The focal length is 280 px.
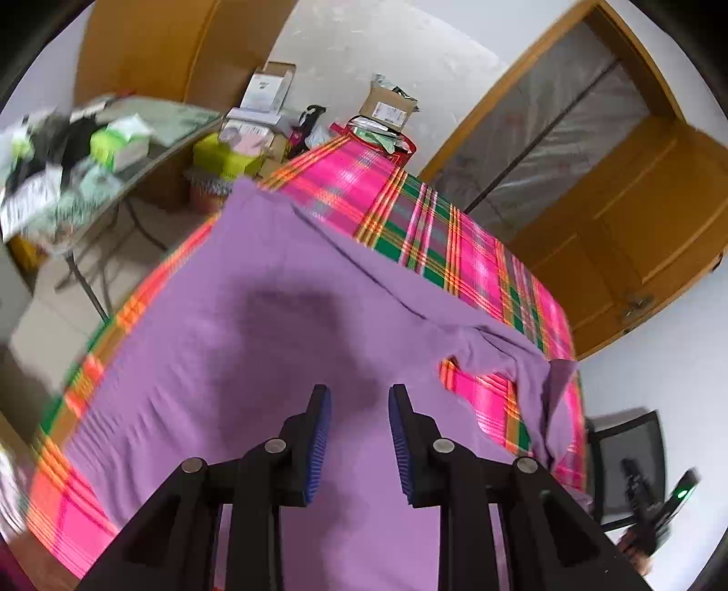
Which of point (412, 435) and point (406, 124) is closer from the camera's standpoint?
point (412, 435)

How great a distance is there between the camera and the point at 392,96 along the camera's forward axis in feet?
2.805

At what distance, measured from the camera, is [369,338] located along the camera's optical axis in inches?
9.86

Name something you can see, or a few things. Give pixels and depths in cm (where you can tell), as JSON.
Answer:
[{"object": "pink plaid cloth", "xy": [473, 264], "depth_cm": 46.2}, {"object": "purple garment", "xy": [255, 346], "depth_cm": 19.7}, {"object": "cluttered glass side table", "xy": [91, 150]}]

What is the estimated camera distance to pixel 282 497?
2.46 inches

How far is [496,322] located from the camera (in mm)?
331

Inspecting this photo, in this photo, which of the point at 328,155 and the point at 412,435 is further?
the point at 328,155

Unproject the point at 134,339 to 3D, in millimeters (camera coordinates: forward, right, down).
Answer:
(156, -167, 15)

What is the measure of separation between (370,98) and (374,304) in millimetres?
1053

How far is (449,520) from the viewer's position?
0.050 meters

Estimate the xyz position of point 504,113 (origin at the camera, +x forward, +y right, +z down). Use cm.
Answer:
(104.0, 76.4, -109.3)

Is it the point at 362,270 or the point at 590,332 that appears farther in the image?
the point at 590,332

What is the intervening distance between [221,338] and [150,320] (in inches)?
2.43

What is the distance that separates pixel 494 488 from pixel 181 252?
0.905ft

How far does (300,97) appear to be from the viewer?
96.8cm

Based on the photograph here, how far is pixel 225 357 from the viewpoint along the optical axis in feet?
0.597

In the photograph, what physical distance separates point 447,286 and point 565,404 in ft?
0.925

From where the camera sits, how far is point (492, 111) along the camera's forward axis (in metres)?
1.050
